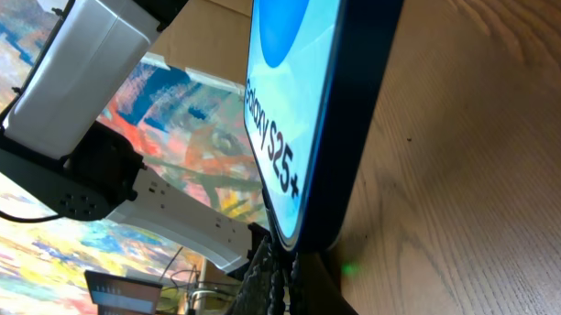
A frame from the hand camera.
between the spot at pixel (534, 208) and the spot at pixel (483, 65) which is further from camera
=> the spot at pixel (483, 65)
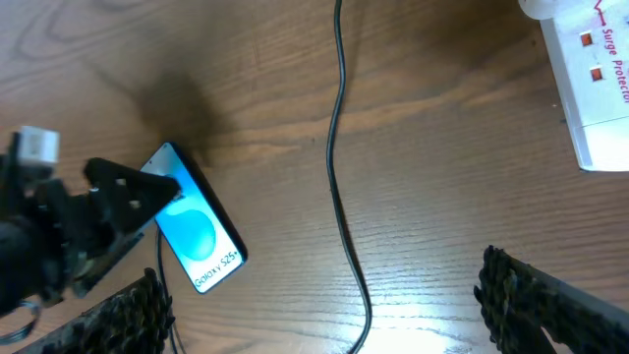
between the spot at pixel (207, 290) and the spot at pixel (574, 277) which is further from camera
=> the spot at pixel (207, 290)
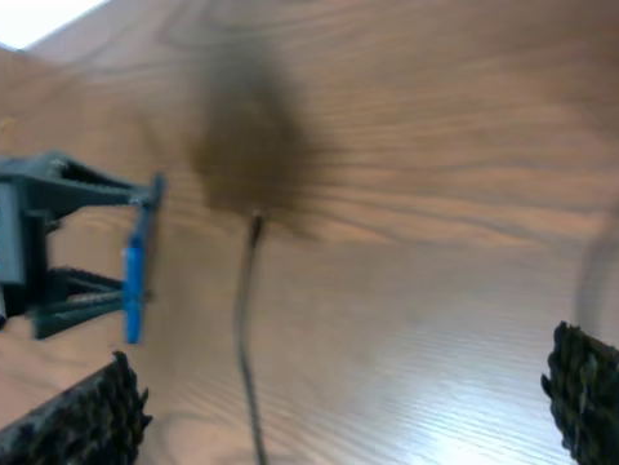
between the spot at pixel (39, 243) and the spot at pixel (281, 401) which is further from camera
=> the spot at pixel (281, 401)
